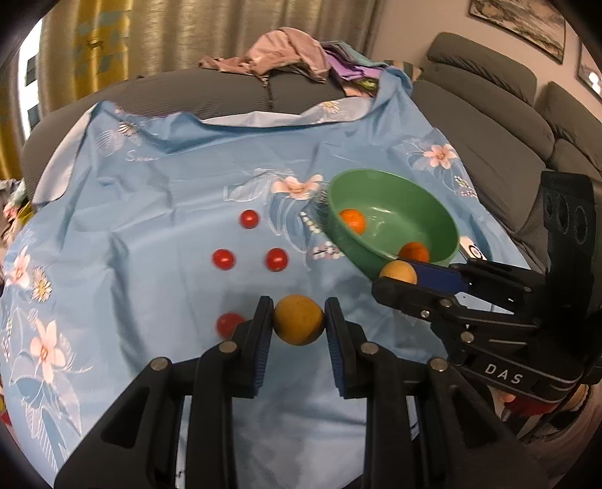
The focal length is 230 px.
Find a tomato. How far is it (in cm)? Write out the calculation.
Location: (277, 258)
Edge pixels: (276, 247), (276, 271)
Apparent size = 271 - 247 = 24 px
Actual size ≈ 3.0 cm
Distance from the camera = focal length × actual size / apparent size = 230 × 3.0 / 24 = 28.8 cm
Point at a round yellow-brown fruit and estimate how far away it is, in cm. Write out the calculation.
Location: (297, 316)
Edge pixels: (274, 320), (322, 320)
Apparent size = 322 - 274 = 48 px
Actual size ≈ 2.3 cm
Distance from the camera = focal length × actual size / apparent size = 230 × 2.3 / 48 = 11.0 cm
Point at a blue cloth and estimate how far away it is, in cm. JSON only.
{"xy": [113, 282], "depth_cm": 20.4}
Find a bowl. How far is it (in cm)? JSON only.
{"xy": [400, 213], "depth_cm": 38.9}
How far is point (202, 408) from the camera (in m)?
0.048
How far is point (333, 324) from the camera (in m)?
0.094
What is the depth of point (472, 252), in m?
0.368
